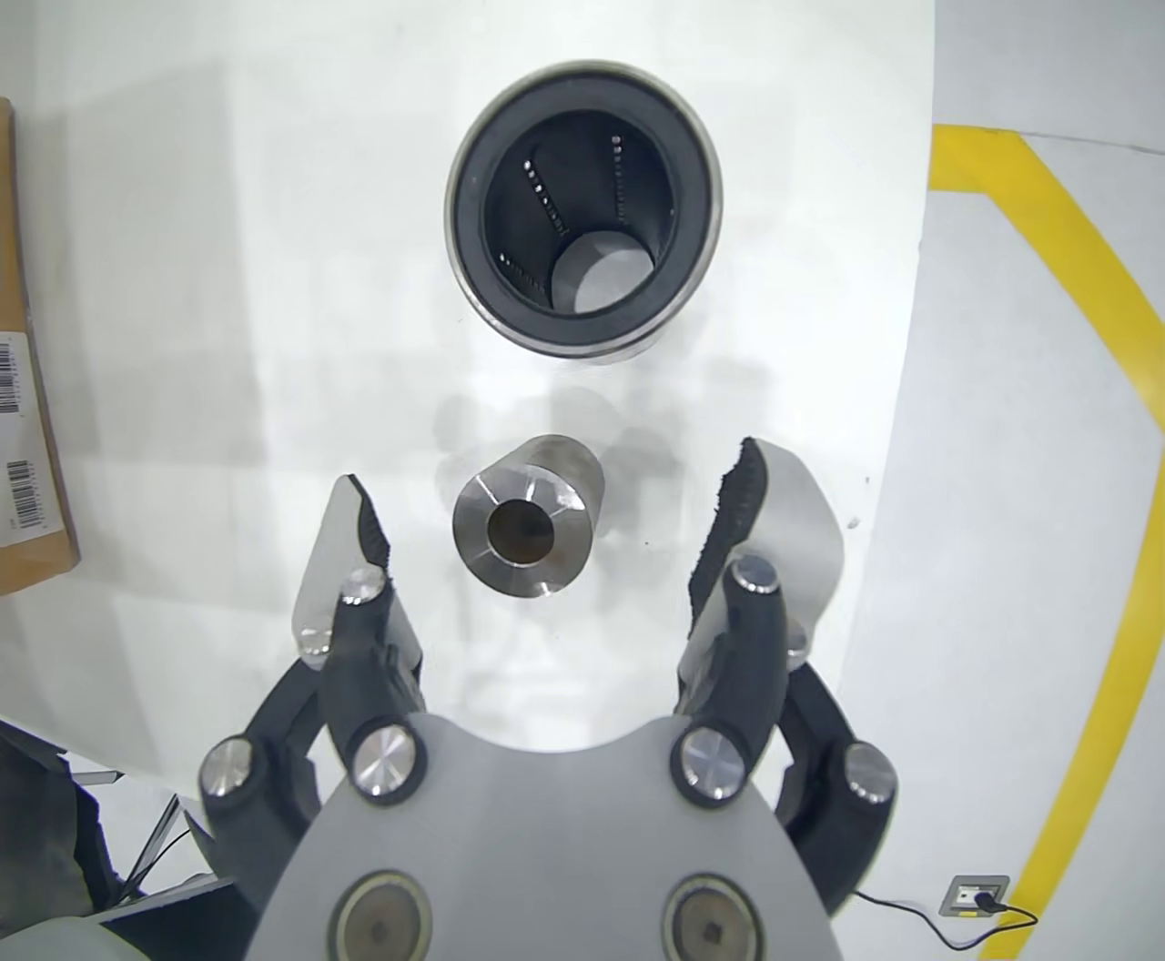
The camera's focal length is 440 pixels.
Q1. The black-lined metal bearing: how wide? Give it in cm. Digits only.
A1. 4.9

